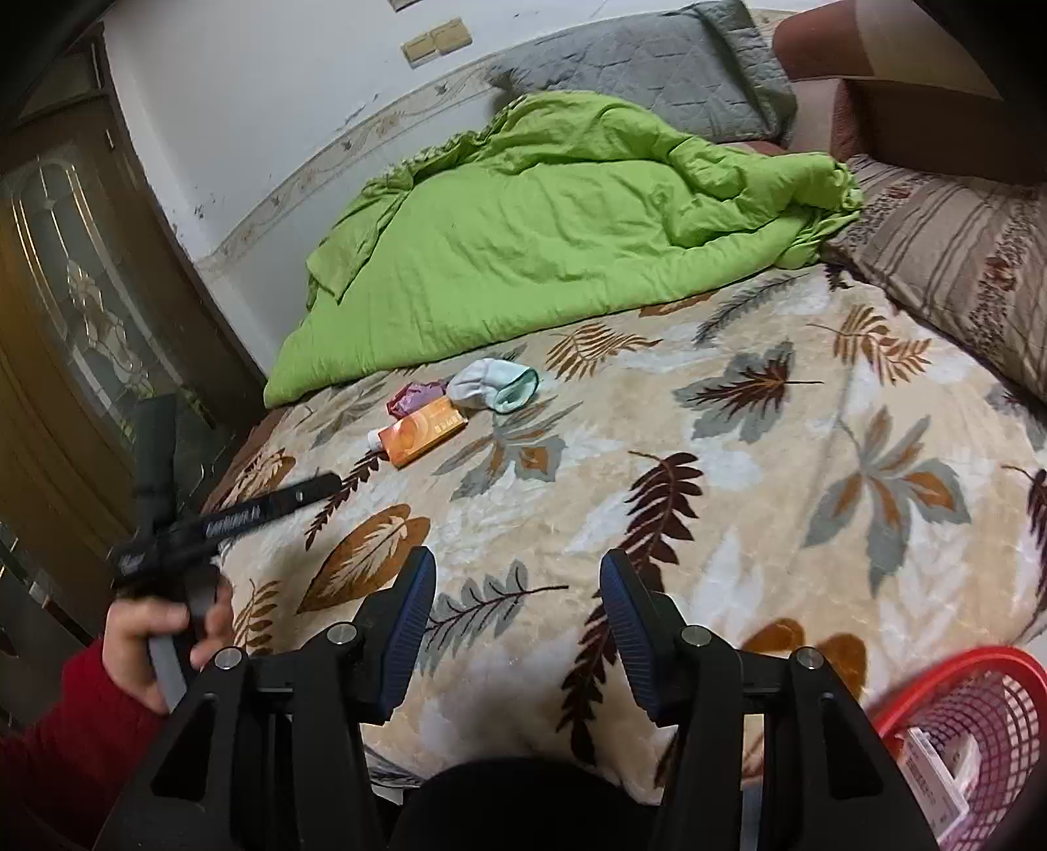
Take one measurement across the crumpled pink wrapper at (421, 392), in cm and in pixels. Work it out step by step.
Actual span ~ 8.3 cm
Edges: (387, 411), (442, 381)
Span in the image = sqrt((442 - 387)**2 + (411 - 381)**2) = 63 px
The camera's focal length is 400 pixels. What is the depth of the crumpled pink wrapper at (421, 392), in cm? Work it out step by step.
Distance = focal length * actual span / span in the image = 400 * 8.3 / 63 = 52.7 cm
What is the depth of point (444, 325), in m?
0.647
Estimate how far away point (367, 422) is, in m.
0.575
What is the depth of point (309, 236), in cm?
95.9
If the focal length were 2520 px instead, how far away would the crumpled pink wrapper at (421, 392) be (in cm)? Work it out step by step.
Distance = focal length * actual span / span in the image = 2520 * 8.3 / 63 = 332.0 cm
